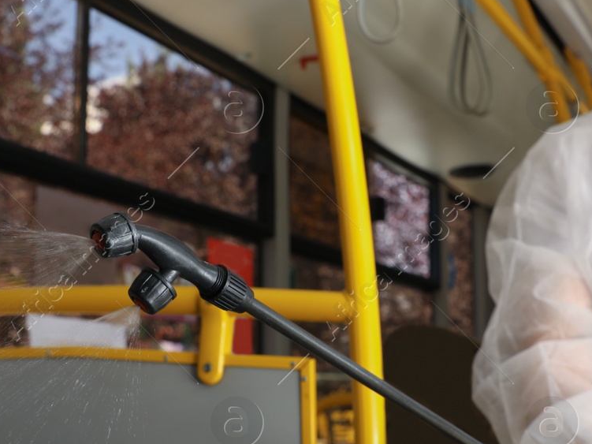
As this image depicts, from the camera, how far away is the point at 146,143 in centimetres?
315

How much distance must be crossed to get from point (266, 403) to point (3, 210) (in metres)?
1.45

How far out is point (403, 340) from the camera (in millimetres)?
2188

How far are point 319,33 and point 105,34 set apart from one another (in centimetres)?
165

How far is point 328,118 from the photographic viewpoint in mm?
1435

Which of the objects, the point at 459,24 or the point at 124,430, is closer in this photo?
the point at 124,430

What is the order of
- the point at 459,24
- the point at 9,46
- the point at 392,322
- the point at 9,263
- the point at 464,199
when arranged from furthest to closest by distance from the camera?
the point at 464,199 > the point at 392,322 > the point at 459,24 > the point at 9,46 > the point at 9,263

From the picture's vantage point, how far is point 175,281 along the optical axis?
0.68m

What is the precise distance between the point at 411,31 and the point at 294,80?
0.73m

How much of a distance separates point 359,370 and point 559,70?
3.31m

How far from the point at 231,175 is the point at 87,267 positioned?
1.78 m

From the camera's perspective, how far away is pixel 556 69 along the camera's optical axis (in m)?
3.74

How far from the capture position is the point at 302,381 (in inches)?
52.7

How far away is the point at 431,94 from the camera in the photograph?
12.0 ft

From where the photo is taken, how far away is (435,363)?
215cm

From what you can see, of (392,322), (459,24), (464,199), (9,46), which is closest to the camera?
(9,46)

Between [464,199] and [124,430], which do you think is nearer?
[124,430]

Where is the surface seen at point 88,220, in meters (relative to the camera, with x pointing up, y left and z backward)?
(0.00, 0.63, -2.90)

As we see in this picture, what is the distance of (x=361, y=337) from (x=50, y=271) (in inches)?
18.5

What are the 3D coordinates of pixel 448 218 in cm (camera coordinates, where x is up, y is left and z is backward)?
(3, -96, -567)

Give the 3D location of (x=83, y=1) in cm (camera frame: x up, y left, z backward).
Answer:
(66, 64, -287)

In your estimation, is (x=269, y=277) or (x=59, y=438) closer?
(x=59, y=438)

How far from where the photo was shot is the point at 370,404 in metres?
1.34
